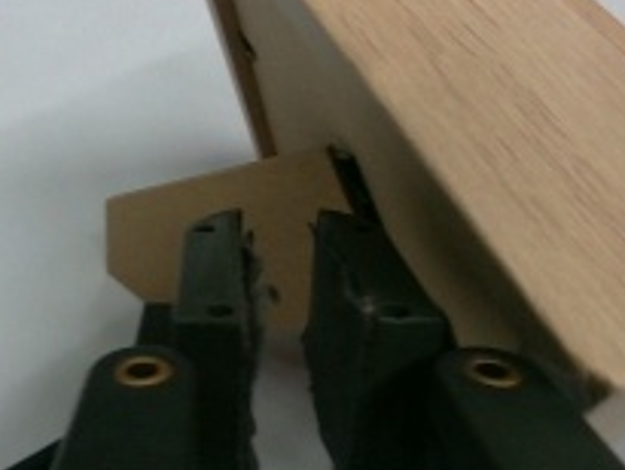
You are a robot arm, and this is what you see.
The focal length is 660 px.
is the point at [245, 465] nearer to camera compared to the point at [288, 340]
Return a boolean. Answer: true
Find the depth of the point at [144, 166]. (in millimeters) Answer in a sentence. Answer: The depth of the point at [144, 166] is 205 mm.
Could you estimate how far the point at [339, 239] is from the camera, in millimeters? Answer in a sentence. Answer: The point at [339, 239] lies at roughly 95 mm from the camera.
i need the depth for the point at [586, 68]
(in millimeters) Answer in a sentence. Answer: The picture puts the point at [586, 68] at a depth of 89 mm.
Say the depth of the point at [471, 267]. (in millimeters) Answer in a sentence. Answer: The range from the camera to the point at [471, 267] is 85 mm.
Please tell me the depth of the point at [416, 315] as seen from the camera. (in millimeters) Answer in a sentence. Answer: Relative to the camera, the point at [416, 315] sits at a depth of 78 mm.
